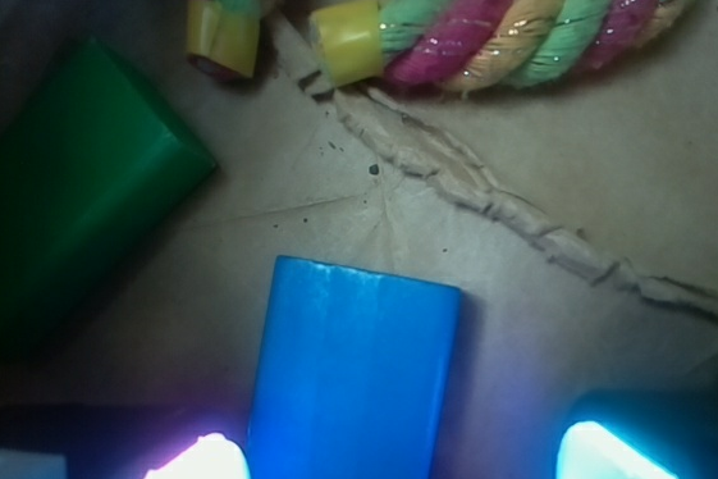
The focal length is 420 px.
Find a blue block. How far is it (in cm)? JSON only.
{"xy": [356, 346], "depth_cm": 7.7}
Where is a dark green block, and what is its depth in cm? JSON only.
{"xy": [97, 158], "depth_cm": 8.3}
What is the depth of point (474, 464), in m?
0.087
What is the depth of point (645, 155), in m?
0.089
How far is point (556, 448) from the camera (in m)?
0.085
